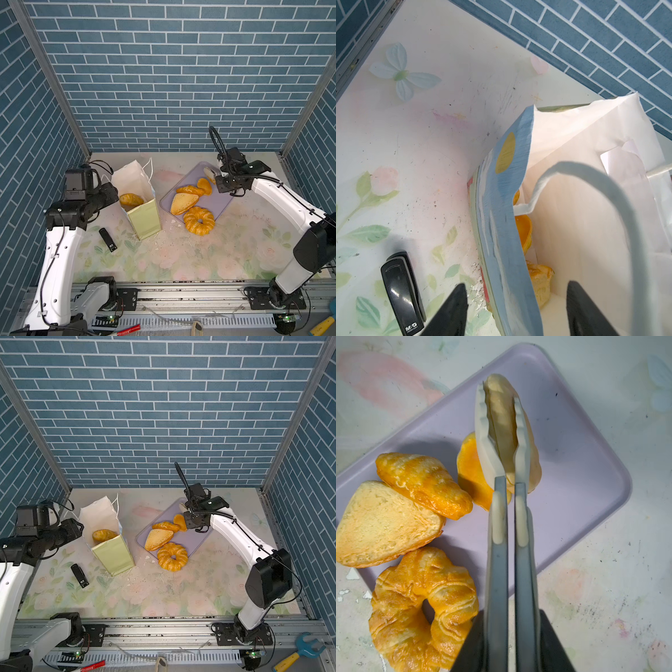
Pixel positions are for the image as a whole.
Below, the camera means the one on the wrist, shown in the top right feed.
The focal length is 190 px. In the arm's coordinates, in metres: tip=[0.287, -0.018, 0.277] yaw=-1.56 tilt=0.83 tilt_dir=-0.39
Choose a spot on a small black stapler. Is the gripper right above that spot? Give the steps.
Small black stapler: pixel (403, 295)
Going straight down, the gripper lands at: (507, 287)
Offset right in the picture ≈ -0.063 m
Offset up in the picture ≈ -0.045 m
Picture right, in the arm's axes = (cos(yaw), sin(yaw)) = (cos(-1.56), sin(-1.56)) = (0.011, -1.000)
Picture up, in the arm's axes = (-sin(yaw), cos(yaw)) = (1.000, 0.011)
Move = offset right * picture right + offset up * picture up = -0.063 * (0.011, -1.000) + (-0.045) * (1.000, 0.011) = (-0.046, 0.063) m
New position = tip + move = (0.287, -0.018) + (-0.046, 0.063) = (0.241, 0.045) m
Length of the move = sqrt((-0.046)^2 + 0.063^2) = 0.078 m
Lined up (within 0.02 m)? 0.078 >= 0.02, so no
